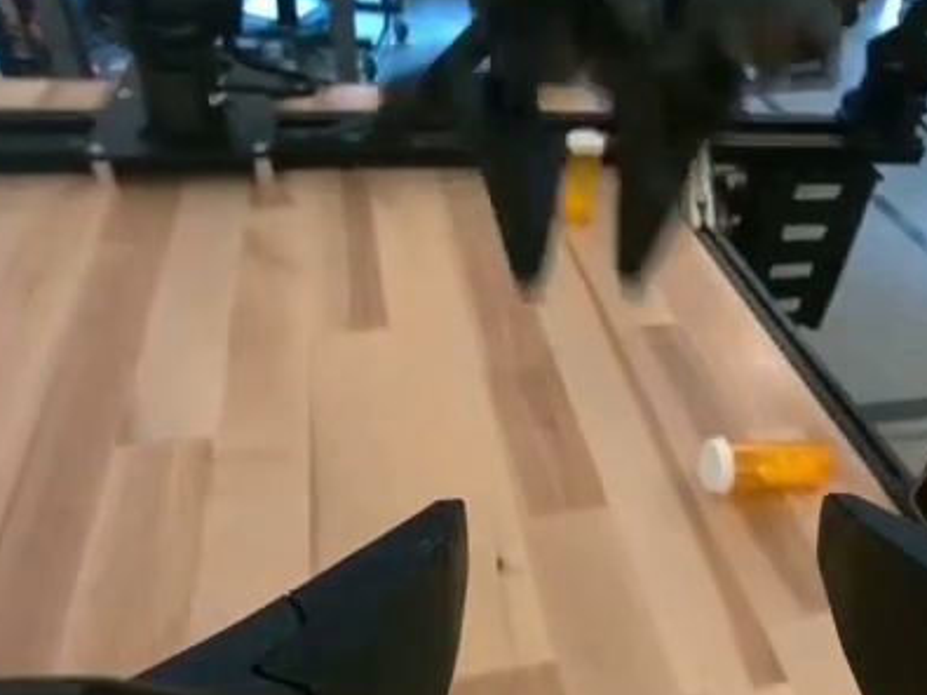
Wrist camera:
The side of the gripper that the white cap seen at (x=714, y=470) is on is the right.
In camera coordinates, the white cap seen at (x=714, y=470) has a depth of 364 millimeters.
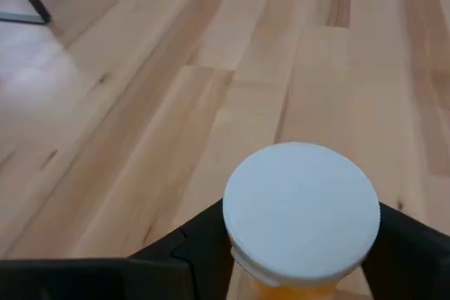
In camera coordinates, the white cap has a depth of 79 millimeters.
